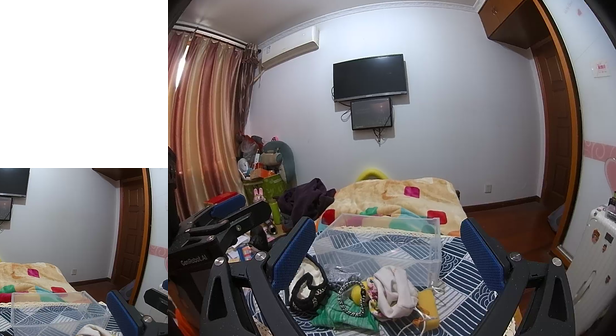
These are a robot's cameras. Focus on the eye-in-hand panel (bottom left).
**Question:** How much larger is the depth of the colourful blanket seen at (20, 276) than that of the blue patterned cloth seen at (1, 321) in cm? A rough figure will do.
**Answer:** Something like 46cm.

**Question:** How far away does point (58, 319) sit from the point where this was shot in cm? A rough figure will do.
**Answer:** Somewhere near 37cm.

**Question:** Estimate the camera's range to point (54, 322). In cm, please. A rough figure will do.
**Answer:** Around 35cm.

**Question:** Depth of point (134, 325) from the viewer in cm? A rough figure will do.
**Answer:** Point (134, 325) sits about 7cm away.

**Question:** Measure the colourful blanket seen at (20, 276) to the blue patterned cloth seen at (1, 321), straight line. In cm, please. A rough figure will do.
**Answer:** The distance is about 49cm.

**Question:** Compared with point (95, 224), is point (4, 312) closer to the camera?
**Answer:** Yes.

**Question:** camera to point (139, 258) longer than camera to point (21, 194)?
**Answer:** Yes.

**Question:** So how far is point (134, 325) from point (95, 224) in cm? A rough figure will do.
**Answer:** Approximately 216cm.

